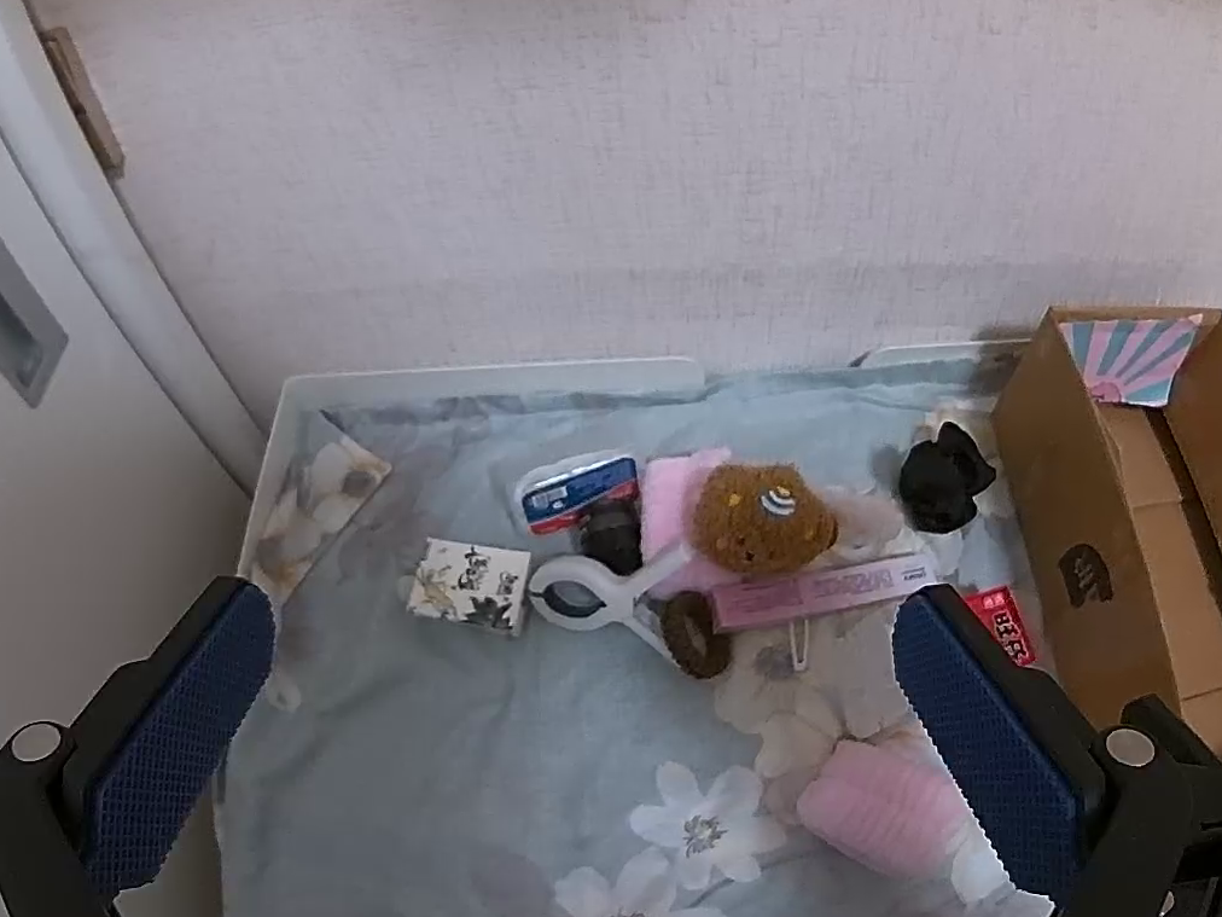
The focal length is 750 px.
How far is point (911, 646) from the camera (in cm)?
10.1
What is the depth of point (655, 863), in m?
0.324
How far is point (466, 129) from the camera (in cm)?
33.5
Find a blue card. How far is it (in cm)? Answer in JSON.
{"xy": [572, 489], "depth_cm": 43.8}
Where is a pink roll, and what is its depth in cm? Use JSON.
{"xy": [874, 810], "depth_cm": 32.9}
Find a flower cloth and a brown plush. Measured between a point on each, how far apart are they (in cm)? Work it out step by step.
Flower cloth: at (586, 846), depth ≈ 33.2 cm
Brown plush: at (762, 520), depth ≈ 36.5 cm
Offset across the image ≈ 18.8 cm
Depth offset = 36.5 - 33.2 = 3.3 cm
Total distance = √(offset across the image² + depth offset²) = √(18.8² + 3.3²) = 19.1 cm
